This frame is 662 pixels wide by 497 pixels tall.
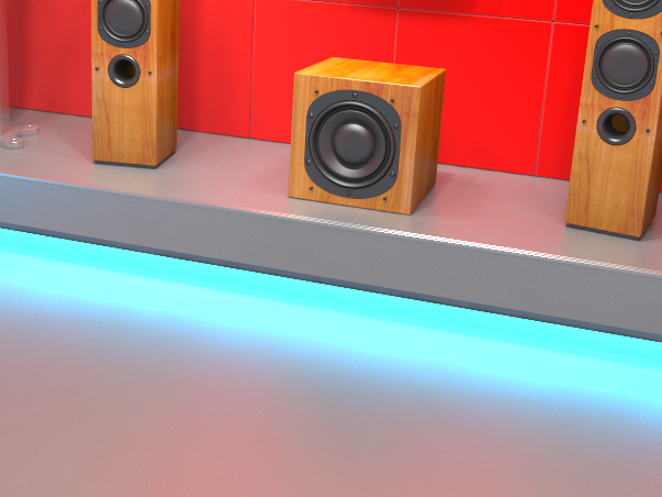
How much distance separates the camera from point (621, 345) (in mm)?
2564

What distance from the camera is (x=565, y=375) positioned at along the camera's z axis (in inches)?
93.8

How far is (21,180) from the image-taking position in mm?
2828

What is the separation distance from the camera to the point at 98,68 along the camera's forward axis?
9.48 ft

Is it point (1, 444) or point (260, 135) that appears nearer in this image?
point (1, 444)

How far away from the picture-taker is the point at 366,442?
80.2 inches

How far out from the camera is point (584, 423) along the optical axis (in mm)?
2166

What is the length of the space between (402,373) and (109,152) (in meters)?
1.22

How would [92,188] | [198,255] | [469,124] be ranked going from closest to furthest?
[92,188] → [198,255] → [469,124]

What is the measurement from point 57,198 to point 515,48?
1.48 metres

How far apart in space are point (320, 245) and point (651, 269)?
0.84m

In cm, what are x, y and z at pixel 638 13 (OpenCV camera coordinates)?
(78, -59, 242)

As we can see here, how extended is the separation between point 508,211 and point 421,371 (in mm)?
648

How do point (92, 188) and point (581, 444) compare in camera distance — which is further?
point (92, 188)

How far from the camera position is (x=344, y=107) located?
2.66 m

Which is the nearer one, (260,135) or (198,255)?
(198,255)

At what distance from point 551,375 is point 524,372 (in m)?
0.07

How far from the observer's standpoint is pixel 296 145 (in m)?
2.72

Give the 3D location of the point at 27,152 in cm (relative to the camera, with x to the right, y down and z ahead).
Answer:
(-97, -31, 308)

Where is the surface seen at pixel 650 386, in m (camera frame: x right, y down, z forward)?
(0.76, 0.33, 2.35)

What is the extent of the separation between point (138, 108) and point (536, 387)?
143 cm

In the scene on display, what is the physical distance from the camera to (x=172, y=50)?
3.01 meters

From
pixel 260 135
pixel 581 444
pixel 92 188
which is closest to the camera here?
pixel 581 444
